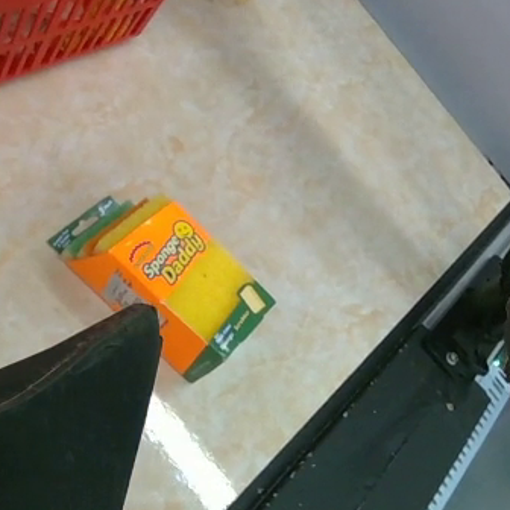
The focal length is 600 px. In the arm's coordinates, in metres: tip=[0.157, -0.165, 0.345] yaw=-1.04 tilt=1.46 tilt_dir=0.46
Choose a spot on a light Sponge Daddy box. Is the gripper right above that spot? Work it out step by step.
Light Sponge Daddy box: pixel (146, 252)
Going straight down, the gripper lands at: (69, 500)
Gap right in the picture ~ 0.004 m
Gap up in the picture ~ 0.157 m
Picture right, in the arm's axes = (cos(yaw), sin(yaw)) = (cos(-1.04), sin(-1.04)) = (0.506, -0.862)
Picture up, in the arm's axes = (-sin(yaw), cos(yaw)) = (0.862, 0.506)
Move = gap right * picture right + gap up * picture up = 0.004 * (0.506, -0.862) + 0.157 * (0.862, 0.506) = (0.137, 0.076) m
New position = tip + move = (0.157, -0.165) + (0.137, 0.076) = (0.294, -0.089) m
Length of the move = sqrt(0.137**2 + 0.076**2) = 0.157 m
Lined up (within 0.02 m)? 0.157 >= 0.02, so no
